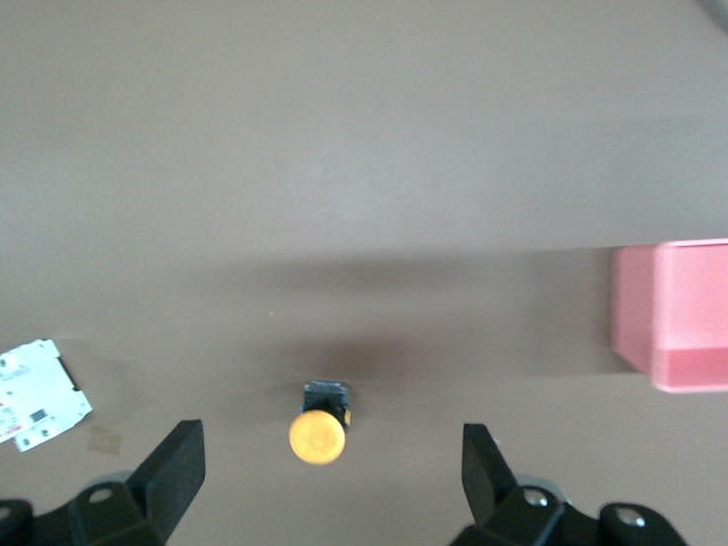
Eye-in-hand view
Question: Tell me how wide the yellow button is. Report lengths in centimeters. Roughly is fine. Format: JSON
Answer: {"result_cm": 4}

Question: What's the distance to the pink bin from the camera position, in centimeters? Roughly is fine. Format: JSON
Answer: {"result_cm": 31}

